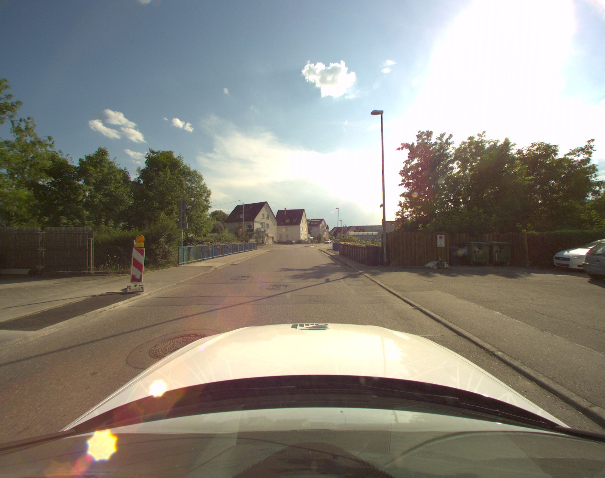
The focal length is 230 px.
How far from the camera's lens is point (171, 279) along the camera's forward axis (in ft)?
29.6

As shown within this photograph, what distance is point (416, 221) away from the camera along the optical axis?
22.3 metres

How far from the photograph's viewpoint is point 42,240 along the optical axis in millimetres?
9283

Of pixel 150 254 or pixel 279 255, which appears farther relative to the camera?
pixel 279 255

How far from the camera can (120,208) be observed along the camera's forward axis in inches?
750

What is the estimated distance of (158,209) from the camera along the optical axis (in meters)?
19.1

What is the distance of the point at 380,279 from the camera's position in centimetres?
852

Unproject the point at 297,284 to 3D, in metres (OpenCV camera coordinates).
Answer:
(-0.31, 1.62, 7.95)

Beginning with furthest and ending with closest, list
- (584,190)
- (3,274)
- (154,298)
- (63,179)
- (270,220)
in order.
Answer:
(270,220) > (584,190) > (63,179) > (3,274) > (154,298)

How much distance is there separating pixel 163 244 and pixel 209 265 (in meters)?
2.68

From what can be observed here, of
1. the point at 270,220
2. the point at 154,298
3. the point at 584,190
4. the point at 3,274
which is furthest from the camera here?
the point at 270,220

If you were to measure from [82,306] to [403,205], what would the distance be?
85.6 ft

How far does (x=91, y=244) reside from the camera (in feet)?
30.8

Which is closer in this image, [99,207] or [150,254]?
[150,254]

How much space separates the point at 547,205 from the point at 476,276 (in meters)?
19.8

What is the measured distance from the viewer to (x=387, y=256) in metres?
12.6

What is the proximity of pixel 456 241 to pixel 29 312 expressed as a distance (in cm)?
1736

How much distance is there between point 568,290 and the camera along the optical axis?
674cm

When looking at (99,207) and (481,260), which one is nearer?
(481,260)

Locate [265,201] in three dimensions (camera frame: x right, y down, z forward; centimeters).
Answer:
(-1189, -1029, 6515)

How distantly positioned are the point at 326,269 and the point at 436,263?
5.69 meters

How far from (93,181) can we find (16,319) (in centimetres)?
1498

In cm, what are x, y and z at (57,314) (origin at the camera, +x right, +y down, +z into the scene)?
(-539, 164, 490)
